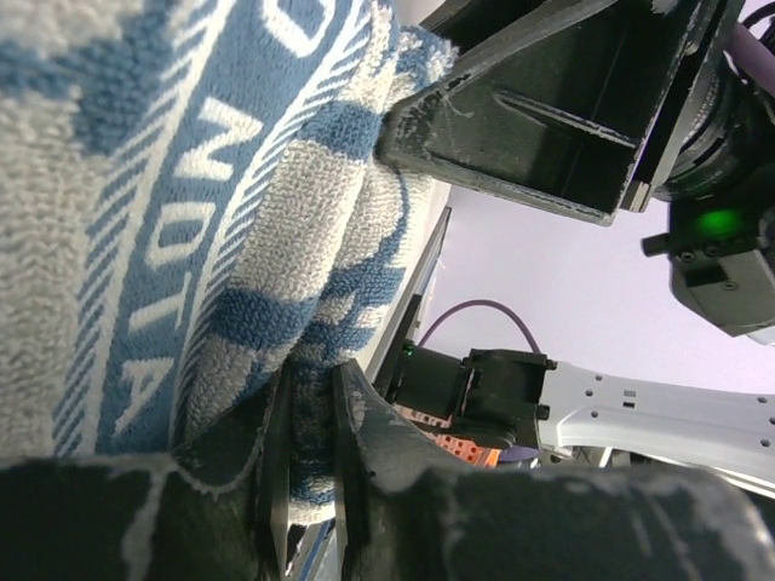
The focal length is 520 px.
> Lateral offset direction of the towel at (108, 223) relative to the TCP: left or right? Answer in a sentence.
With respect to the fingers, the towel at (108, 223) is located on the left.
